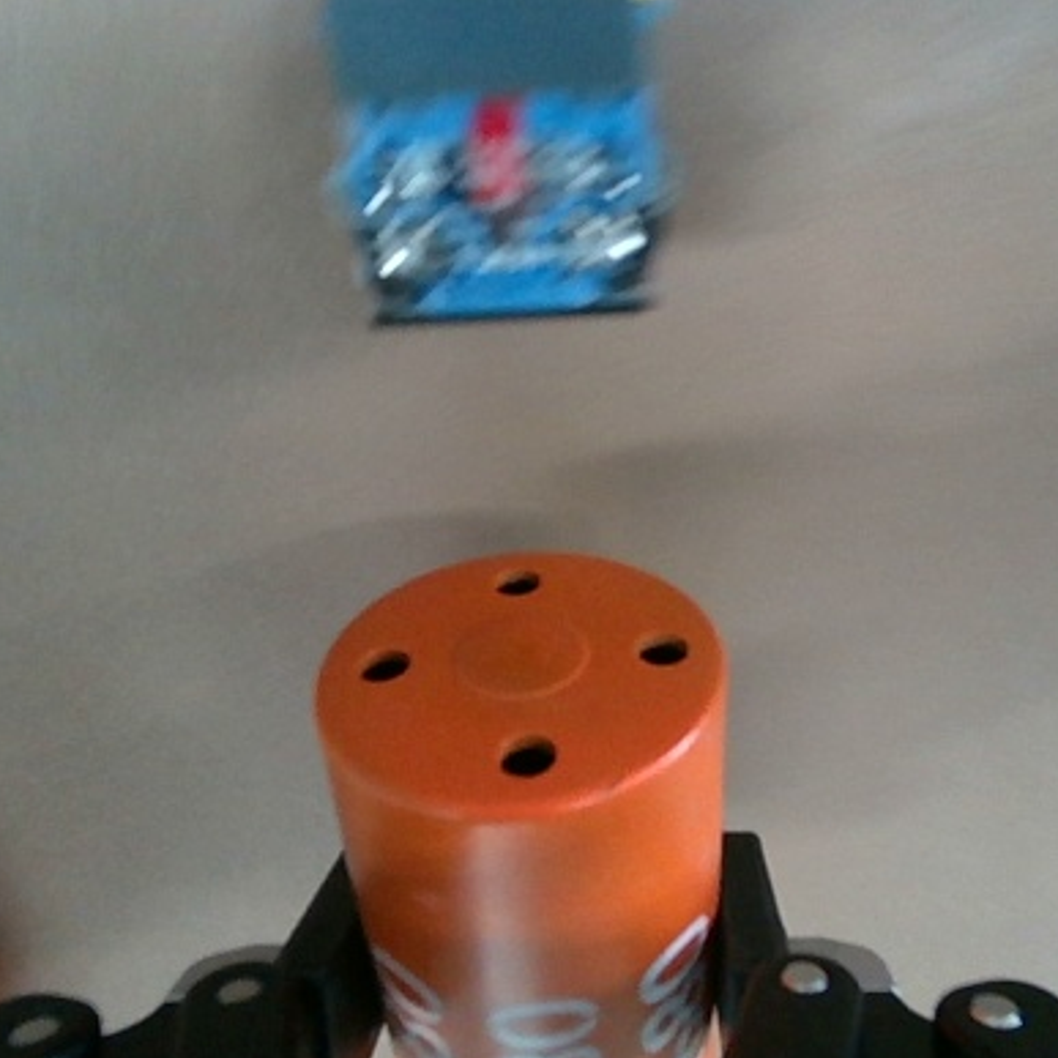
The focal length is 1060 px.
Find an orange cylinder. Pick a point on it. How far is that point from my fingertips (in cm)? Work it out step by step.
Where the fingertips would meet: at (554, 890), depth ≈ 16.4 cm
Orange cylinder: at (523, 709), depth ≈ 12.0 cm
Forward = object depth − fingertip depth = 12.0 − 16.4 = -4.4 cm
Right of the fingertips ≈ -0.1 cm
Down from the fingertips ≈ -3.8 cm
Distance = √(forward² + right² + down²) = √((-4.4)² + (-0.1)² + (-3.8)²) = 5.8 cm
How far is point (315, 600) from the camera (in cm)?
16.7
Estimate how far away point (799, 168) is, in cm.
14.1
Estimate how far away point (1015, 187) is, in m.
0.145
